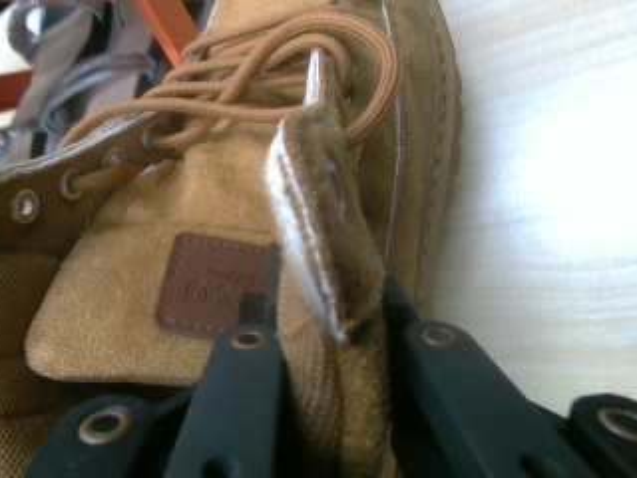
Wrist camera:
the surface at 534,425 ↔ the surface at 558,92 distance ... 187 mm
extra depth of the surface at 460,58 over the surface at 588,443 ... 162 mm
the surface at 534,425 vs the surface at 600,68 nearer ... the surface at 534,425
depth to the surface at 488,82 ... 215 mm
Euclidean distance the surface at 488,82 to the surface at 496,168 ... 42 mm
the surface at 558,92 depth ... 201 mm
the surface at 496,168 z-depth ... 209 mm
